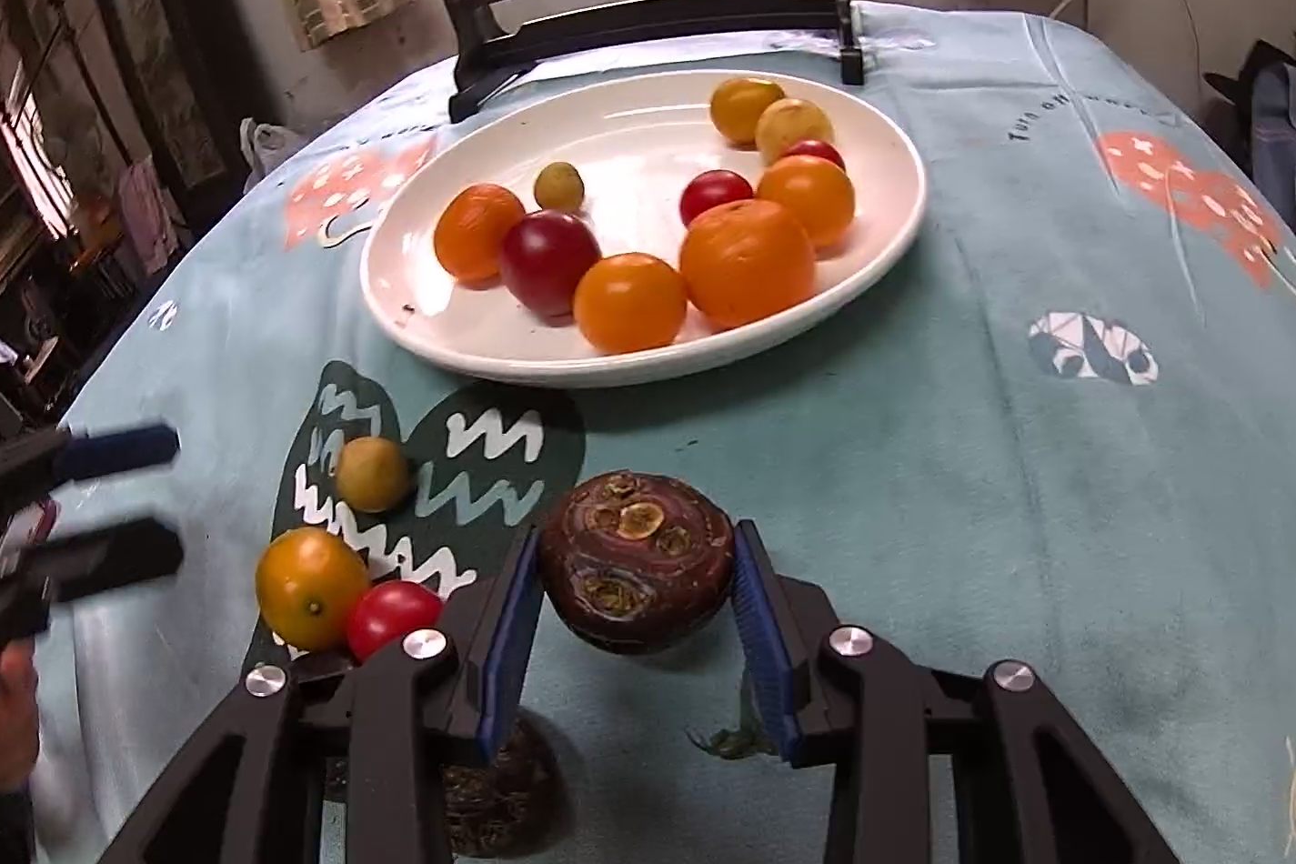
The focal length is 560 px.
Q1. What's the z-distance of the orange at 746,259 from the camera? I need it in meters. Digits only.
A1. 0.164

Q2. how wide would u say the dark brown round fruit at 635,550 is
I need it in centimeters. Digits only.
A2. 4.0

